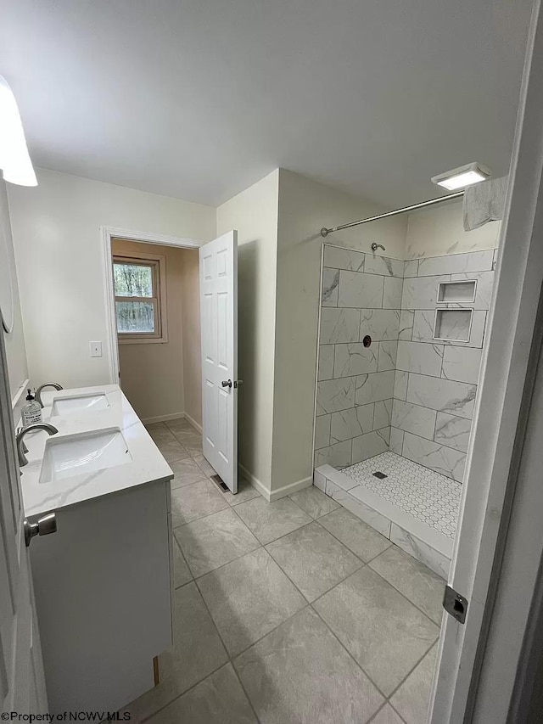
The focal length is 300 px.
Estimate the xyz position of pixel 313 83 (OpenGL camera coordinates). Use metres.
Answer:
(0.17, 1.14, -1.21)

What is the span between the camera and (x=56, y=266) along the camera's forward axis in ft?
6.90

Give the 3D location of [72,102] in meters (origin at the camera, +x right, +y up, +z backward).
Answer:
(-0.91, 1.19, -1.36)

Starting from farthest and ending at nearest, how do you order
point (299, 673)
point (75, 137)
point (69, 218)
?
point (69, 218) > point (75, 137) > point (299, 673)

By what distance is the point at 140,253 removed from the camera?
11.5ft

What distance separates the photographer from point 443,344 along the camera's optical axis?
8.49 feet

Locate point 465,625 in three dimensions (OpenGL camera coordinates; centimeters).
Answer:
(33, -45, -51)

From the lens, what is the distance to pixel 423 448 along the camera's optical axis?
2760 millimetres

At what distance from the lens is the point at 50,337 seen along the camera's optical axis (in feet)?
7.02

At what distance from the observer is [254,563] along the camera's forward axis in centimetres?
174

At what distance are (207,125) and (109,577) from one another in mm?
2016

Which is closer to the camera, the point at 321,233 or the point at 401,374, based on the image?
the point at 321,233

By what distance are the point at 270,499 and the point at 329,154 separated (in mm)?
2366

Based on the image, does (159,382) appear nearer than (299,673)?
No

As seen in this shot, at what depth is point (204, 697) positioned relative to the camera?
3.76ft

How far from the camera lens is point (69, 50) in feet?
3.56

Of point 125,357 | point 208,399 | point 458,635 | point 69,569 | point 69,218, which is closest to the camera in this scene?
point 458,635

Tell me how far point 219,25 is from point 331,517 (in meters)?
2.59

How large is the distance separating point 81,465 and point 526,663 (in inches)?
61.9

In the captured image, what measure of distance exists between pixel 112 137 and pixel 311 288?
149 cm

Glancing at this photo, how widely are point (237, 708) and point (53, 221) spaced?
282 centimetres

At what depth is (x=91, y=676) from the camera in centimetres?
103
